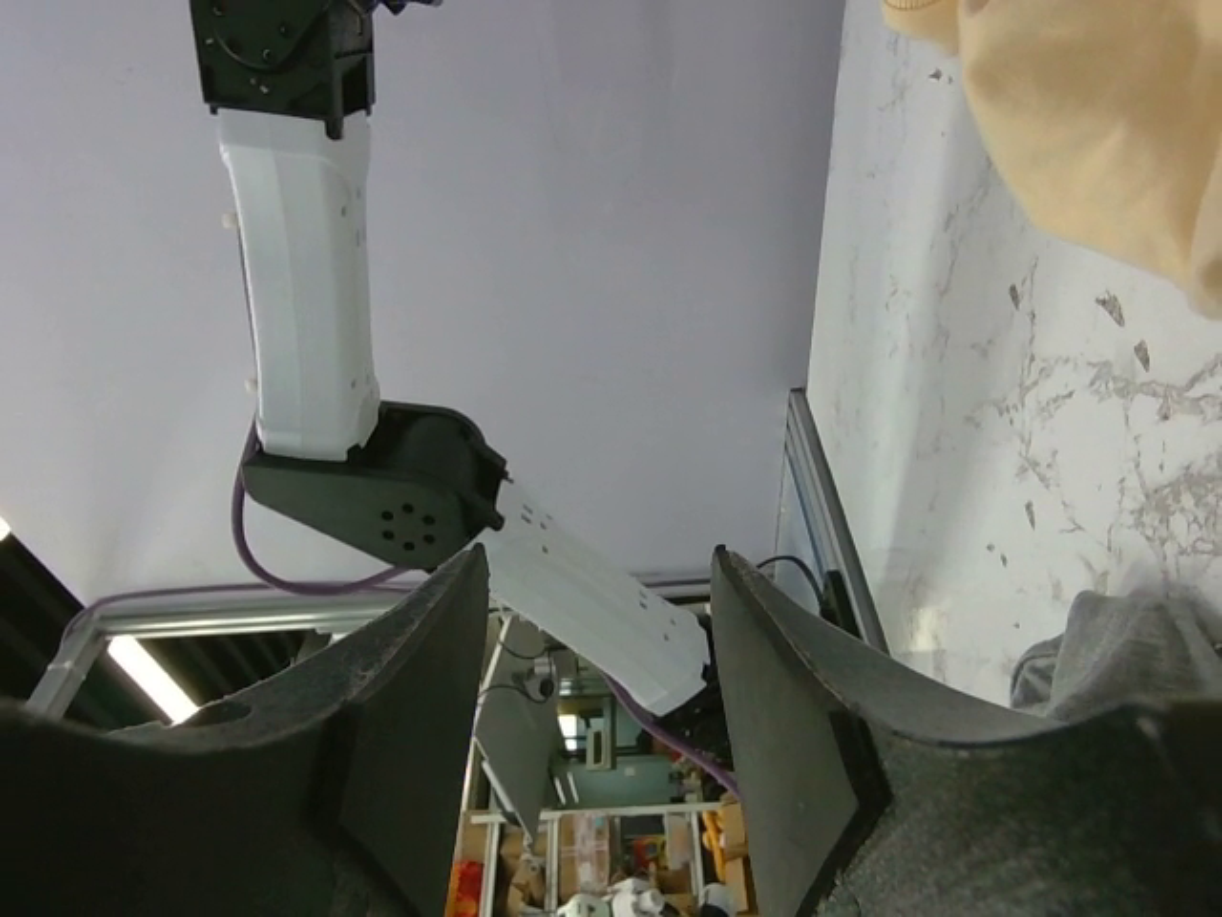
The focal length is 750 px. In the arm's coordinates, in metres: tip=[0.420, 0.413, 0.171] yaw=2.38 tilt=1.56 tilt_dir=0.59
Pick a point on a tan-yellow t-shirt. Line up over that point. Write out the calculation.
Tan-yellow t-shirt: at (1093, 94)
Spot straight below the gripper: right of the picture
Error right in the picture ≈ -0.068 m
Error up in the picture ≈ -0.068 m
Picture right, in the arm's axes = (cos(yaw), sin(yaw)) = (cos(2.38), sin(2.38)) = (-0.724, 0.690)
Picture up, in the arm's axes = (-sin(yaw), cos(yaw)) = (-0.690, -0.724)
Move = error right × picture right + error up × picture up = -0.068 × (-0.724, 0.690) + (-0.068) × (-0.690, -0.724) = (0.096, 0.002) m
Target = tip + move = (0.420, 0.413) + (0.096, 0.002) = (0.516, 0.415) m
Length of the move = √(0.096² + 0.002²) = 0.096 m
Already lined up (within 0.02 m)? 0.096 ≥ 0.02, so no
